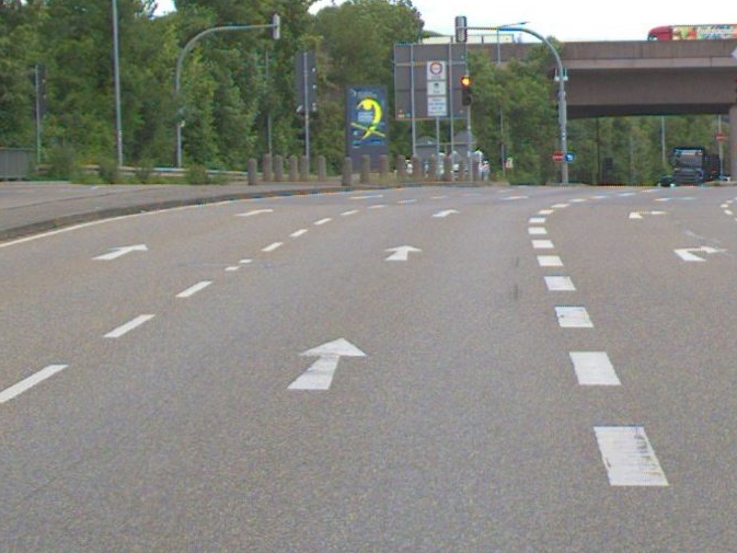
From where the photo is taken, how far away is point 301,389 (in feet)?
72.1

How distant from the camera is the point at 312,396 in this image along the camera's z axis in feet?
69.6

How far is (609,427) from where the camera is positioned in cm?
1925

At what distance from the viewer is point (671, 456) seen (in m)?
17.4
